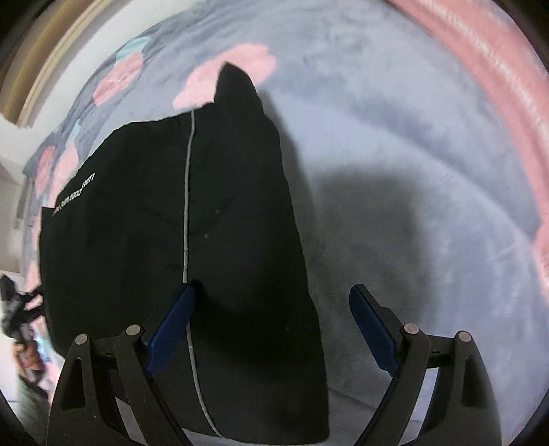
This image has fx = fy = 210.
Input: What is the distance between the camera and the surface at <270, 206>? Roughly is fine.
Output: 13 centimeters
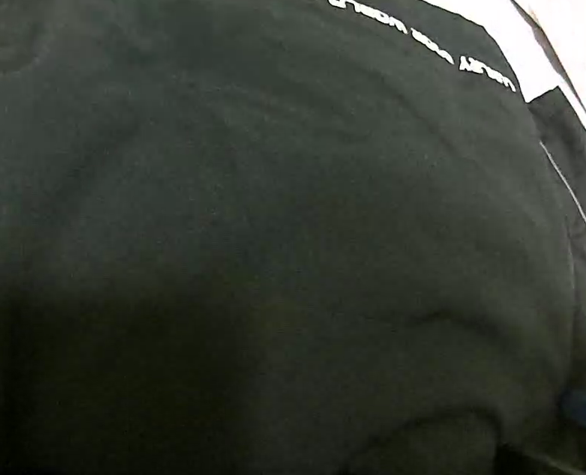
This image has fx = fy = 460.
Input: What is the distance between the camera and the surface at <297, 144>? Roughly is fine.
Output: 14 centimeters
